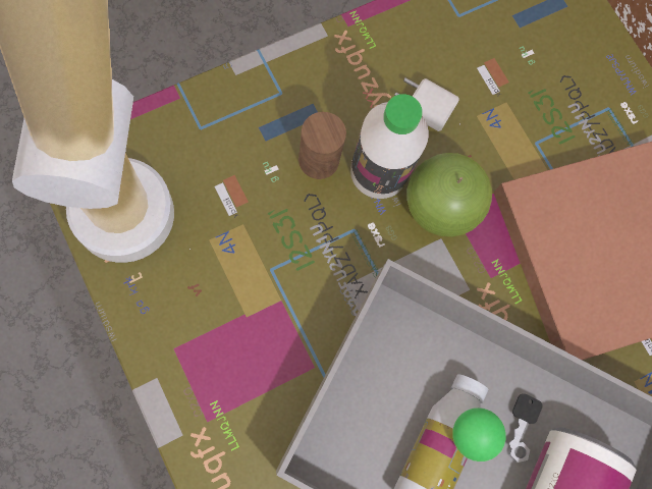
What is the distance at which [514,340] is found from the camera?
0.647 m

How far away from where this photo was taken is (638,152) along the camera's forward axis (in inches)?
28.41

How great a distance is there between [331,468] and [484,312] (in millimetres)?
194

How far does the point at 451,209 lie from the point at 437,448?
20.7cm

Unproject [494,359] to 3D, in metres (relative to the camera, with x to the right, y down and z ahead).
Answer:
(0.158, 0.107, 0.686)

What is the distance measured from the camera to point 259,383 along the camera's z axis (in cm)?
66.7

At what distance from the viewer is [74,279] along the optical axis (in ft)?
4.359

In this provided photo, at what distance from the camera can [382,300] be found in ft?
2.270

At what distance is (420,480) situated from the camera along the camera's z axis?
2.008ft

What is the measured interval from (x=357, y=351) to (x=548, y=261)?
0.198 metres

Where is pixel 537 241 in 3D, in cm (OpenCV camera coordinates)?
(19.9, -0.2, 69.1)

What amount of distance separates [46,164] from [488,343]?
16.66 inches

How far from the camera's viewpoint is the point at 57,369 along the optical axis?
128.7cm

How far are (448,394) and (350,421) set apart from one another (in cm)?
9.1

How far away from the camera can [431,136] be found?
0.741 metres

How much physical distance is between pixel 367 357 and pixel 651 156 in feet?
1.122

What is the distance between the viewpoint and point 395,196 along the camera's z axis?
72.2cm

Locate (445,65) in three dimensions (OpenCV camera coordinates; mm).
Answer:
(124, -186, 762)
